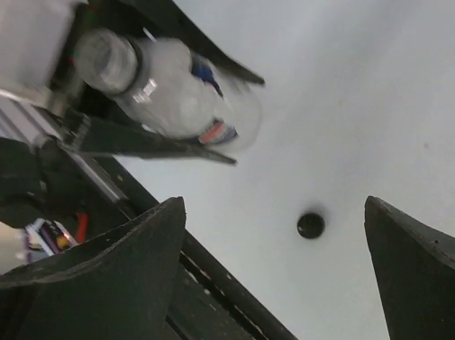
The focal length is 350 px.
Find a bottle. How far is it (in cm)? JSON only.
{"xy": [167, 87], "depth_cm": 19.0}
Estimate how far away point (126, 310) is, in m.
0.092
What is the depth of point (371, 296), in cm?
36.2
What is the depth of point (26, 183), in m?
0.370
